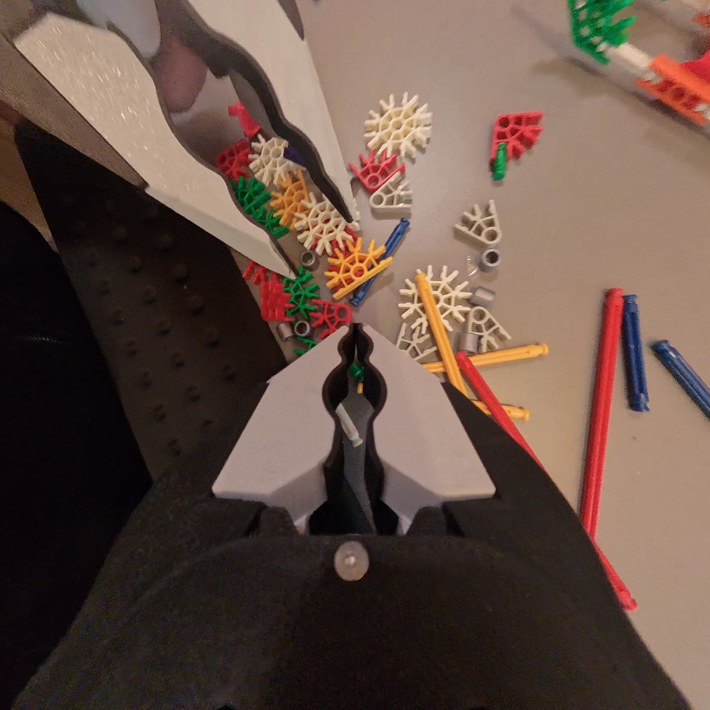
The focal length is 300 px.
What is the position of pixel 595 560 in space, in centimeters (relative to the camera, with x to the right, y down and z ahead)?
(4.3, 3.7, 5.4)

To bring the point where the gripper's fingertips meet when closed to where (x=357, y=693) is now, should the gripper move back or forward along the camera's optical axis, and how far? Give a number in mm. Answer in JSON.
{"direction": "back", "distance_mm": 115}

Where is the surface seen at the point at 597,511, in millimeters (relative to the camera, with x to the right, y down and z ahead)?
(111, 72, 137)

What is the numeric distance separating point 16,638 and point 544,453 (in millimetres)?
235

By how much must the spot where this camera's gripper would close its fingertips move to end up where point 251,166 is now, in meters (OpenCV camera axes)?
(-0.064, -0.102, 0.032)

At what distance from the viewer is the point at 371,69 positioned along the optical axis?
0.18 m

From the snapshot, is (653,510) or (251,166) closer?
(653,510)

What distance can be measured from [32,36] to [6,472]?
0.506 ft

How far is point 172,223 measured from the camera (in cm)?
17.8

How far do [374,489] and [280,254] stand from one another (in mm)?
108

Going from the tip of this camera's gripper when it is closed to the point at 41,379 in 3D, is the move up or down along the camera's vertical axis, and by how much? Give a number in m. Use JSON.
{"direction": "down", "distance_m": 0.027}

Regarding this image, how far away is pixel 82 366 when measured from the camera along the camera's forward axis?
168 mm

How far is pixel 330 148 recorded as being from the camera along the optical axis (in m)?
0.13

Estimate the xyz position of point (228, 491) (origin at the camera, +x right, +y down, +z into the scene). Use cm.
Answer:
(-2.7, 2.9, 6.4)

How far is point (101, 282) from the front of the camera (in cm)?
18.2

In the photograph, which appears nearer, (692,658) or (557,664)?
(557,664)

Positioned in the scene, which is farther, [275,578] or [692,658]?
[692,658]

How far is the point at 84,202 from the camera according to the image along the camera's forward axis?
0.620ft

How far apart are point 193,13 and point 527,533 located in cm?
16.9

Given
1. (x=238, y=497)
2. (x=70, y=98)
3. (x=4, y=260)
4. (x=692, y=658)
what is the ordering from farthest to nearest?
(x=4, y=260), (x=692, y=658), (x=70, y=98), (x=238, y=497)

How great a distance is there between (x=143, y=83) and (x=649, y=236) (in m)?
0.22

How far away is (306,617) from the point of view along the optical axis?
43 millimetres

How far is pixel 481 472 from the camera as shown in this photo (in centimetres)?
6.8

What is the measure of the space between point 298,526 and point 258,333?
116mm

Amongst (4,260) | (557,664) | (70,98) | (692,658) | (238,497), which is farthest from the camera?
(4,260)

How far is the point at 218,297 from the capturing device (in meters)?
0.17

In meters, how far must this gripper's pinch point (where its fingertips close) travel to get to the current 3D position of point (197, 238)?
0.11
